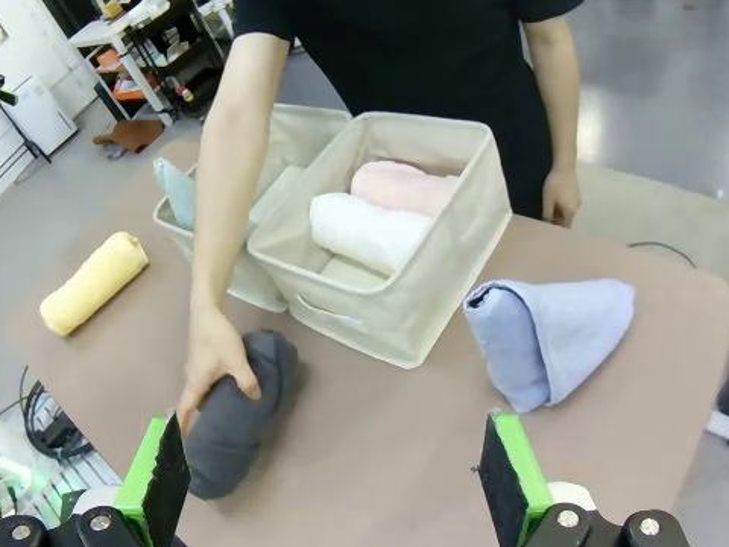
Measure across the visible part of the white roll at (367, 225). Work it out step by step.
Real span ≈ 7.1 cm
Opposite edges: (357, 260), (373, 206)
Span in the image = √((373 − 357)² + (260 − 206)²) = 56 px
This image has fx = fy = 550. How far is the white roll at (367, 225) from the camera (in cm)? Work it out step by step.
Depth = focal length × real span / span in the image = 550 × 7.1 / 56 = 69.7 cm
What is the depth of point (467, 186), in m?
0.605
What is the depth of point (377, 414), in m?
0.624
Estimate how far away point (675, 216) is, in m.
1.626
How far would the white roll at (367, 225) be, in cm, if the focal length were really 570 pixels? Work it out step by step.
Depth = focal length × real span / span in the image = 570 × 7.1 / 56 = 72.3 cm
